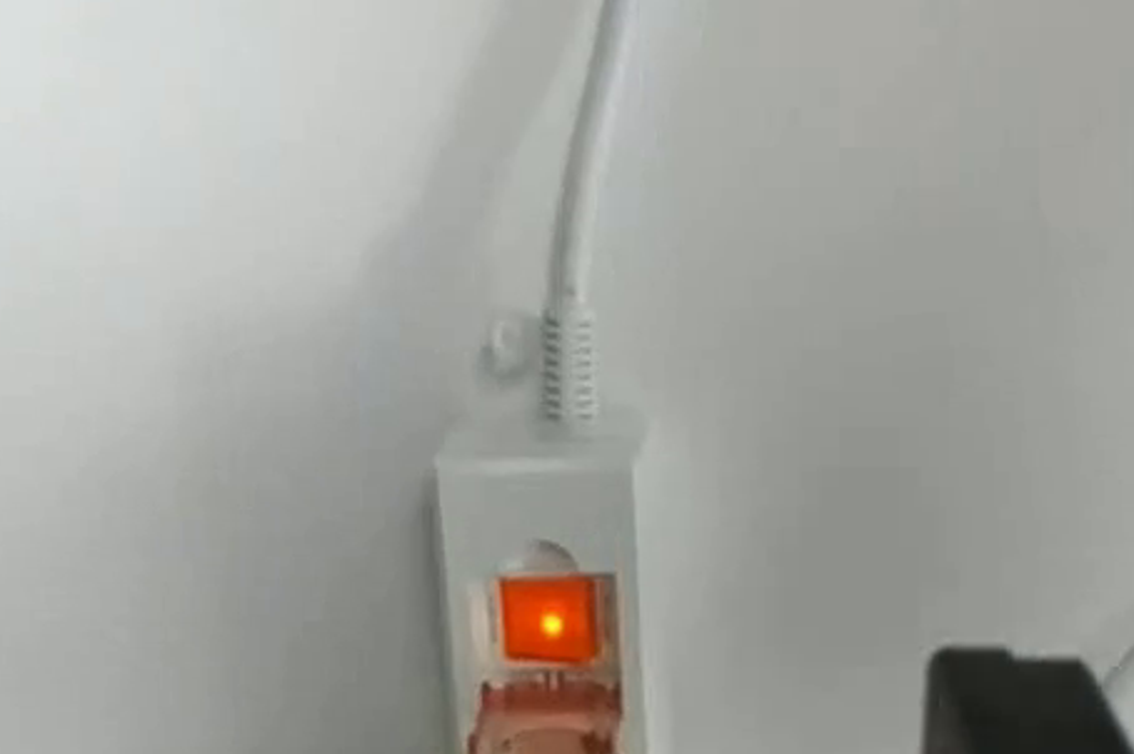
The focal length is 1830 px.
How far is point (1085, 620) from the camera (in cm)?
44.6
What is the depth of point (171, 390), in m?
0.438
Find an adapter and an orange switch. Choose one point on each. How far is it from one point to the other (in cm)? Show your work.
Adapter: pixel (540, 500), depth ~ 40.0 cm
Orange switch: pixel (550, 607), depth ~ 41.0 cm
Difference across the image ~ 2.4 cm
Depth difference = 41.0 - 40.0 = 1.0 cm
Straight-line distance = sqrt(difference across the image**2 + depth difference**2) = sqrt(2.4**2 + 1.0**2) = 2.6 cm
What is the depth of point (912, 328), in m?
0.423
